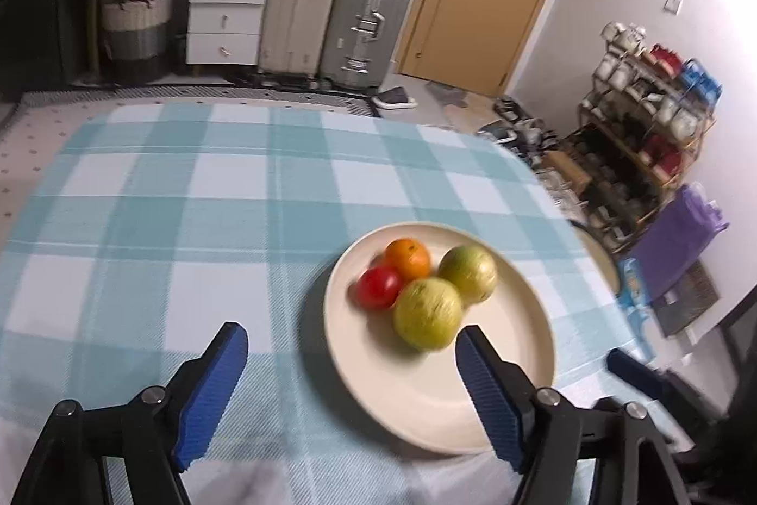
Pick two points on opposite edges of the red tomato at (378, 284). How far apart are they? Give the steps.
Actual size ≈ 3.1 cm
Opposite edges: (378, 266), (378, 309)
Size in the image = 309 - 266 = 43 px
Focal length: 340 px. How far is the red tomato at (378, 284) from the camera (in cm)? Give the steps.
Distance = focal length × actual size / size in the image = 340 × 3.1 / 43 = 24.5 cm
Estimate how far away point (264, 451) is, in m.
0.165
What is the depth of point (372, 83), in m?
1.552
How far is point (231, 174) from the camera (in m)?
0.319
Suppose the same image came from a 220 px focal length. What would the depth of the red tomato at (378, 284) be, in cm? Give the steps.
Distance = focal length × actual size / size in the image = 220 × 3.1 / 43 = 15.9 cm
